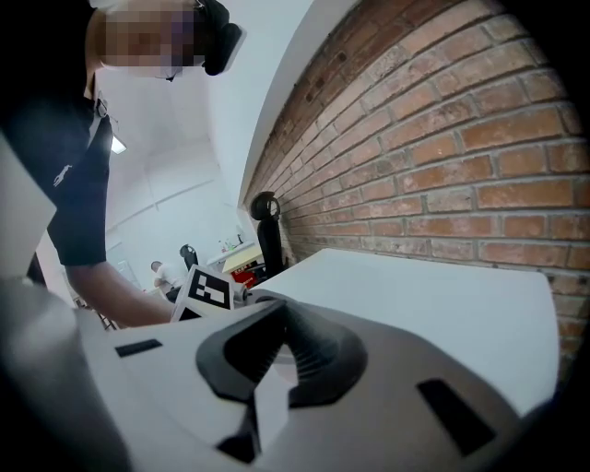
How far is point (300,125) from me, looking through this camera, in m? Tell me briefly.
Point (300,125) sits 0.529 meters from the camera.
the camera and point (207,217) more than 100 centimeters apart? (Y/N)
Y
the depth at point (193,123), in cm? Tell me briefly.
Point (193,123) is at a depth of 158.6 centimeters.
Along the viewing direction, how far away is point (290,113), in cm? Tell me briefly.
The distance between the lens and point (290,113) is 53.4 centimeters.
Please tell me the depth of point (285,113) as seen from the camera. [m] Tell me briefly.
Seen from the camera, point (285,113) lies at a depth of 0.554 meters.
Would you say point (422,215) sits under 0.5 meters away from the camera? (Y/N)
Y
